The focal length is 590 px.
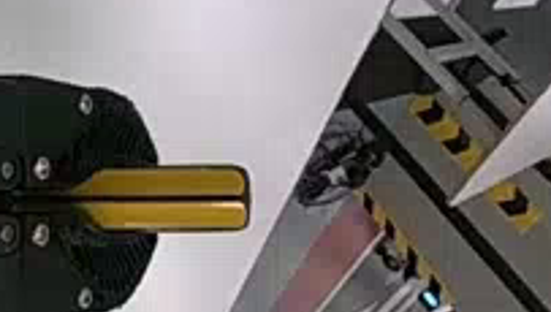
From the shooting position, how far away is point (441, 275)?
2.791 m

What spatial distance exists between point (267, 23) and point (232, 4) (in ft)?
0.142

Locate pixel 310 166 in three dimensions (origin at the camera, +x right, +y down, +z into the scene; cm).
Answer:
(16.1, 5.0, 260.1)

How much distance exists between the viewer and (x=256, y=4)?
1.431 ft

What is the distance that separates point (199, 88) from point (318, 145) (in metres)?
2.049

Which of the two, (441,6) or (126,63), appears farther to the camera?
(441,6)

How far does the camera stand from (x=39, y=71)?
14.68 inches

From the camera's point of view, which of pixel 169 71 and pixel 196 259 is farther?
pixel 196 259

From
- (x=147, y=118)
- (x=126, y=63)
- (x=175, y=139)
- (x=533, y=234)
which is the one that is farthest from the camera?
(x=533, y=234)

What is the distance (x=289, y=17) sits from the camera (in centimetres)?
47.0

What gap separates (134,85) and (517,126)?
948mm

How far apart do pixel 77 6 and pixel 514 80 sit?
1.495 meters

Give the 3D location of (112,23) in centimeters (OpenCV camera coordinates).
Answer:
(-9.7, -8.0, 37.7)

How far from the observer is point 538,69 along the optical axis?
3539 mm

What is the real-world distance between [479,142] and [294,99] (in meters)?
2.251

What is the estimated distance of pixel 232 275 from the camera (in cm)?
83.7

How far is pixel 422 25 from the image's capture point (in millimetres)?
2304

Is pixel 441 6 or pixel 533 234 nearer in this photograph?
pixel 441 6

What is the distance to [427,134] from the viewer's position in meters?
2.747

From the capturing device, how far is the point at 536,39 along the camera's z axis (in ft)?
10.143

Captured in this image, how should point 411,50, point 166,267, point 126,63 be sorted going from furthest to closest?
point 411,50, point 166,267, point 126,63

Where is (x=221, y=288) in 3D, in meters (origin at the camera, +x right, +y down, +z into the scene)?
(-0.076, 0.192, 0.850)

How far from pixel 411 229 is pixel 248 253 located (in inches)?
86.95
